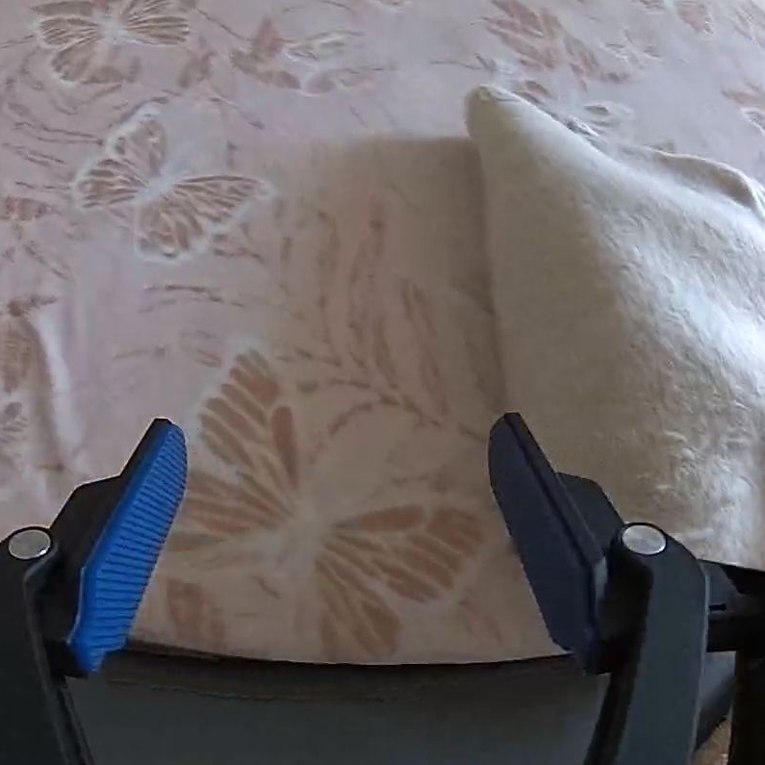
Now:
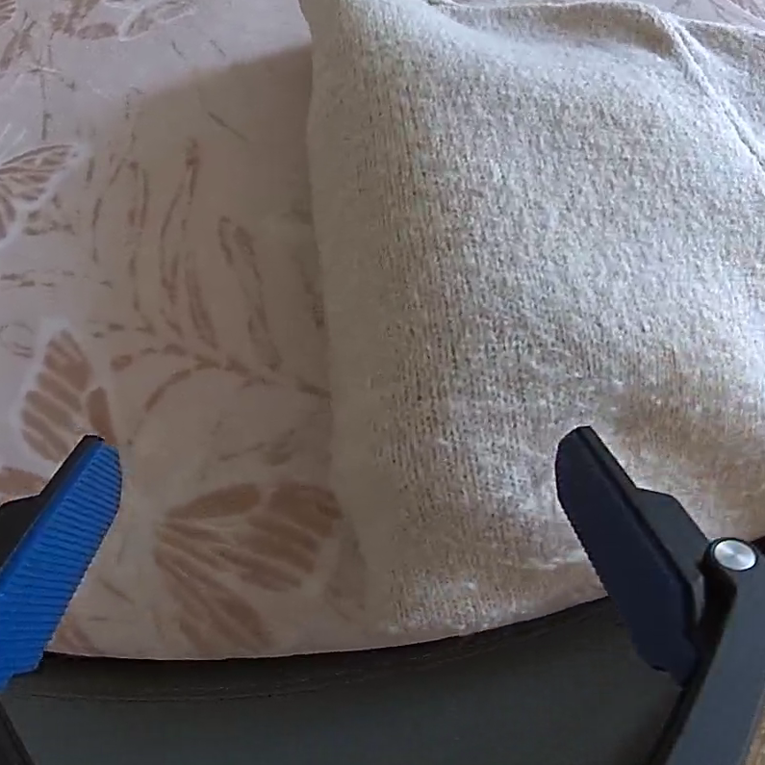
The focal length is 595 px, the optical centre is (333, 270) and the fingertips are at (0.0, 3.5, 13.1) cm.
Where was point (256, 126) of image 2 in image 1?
[428, 203]
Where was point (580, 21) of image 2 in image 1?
[684, 168]
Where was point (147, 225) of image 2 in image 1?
[336, 271]
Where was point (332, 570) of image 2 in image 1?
[469, 587]
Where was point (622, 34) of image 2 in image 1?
[715, 183]
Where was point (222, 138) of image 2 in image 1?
[401, 207]
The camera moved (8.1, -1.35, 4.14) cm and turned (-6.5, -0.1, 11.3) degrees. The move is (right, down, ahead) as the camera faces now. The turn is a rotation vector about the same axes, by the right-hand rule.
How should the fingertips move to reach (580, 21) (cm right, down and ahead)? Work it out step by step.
Same point in image 1: (684, 168)
Lens distortion: too large to triangulate
Depth ≈ 22.9 cm
Right of the camera ≈ 10.9 cm
Down from the camera ≈ -11.0 cm
Offset = (right, down, depth) - fingertips = (10.9, -11.0, 22.9) - (0.0, 3.5, 13.1) = (10.9, -14.5, 9.8) cm
Would closing now pinch that exact spot? no
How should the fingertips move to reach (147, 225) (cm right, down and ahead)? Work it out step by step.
Same point in image 1: (336, 271)
Lens distortion: small
Corrected for the turn = (336, 271) rotated by (6.5, 0.1, -11.3) degrees = (331, 203)
Shift in x = 331 - 147 = 184 px
Pixels from centre = 331 - 333 = -2 px
Depth = (focal length * move right - pixels from centre * move ahead) / shift = (595 * 8.1 - (-2) * 4.14) / 184 = (4819.5 - (-8.28)) / 184 = 4827.78 / 184 = 26.2 cm
Right of the camera ≈ -8.5 cm
Down from the camera ≈ -2.1 cm
Offset = (right, down, depth) - fingertips = (-8.5, -2.1, 26.2) - (0.0, 3.5, 13.1) = (-8.5, -5.6, 13.1) cm
Would closing now pinch that exact spot? no
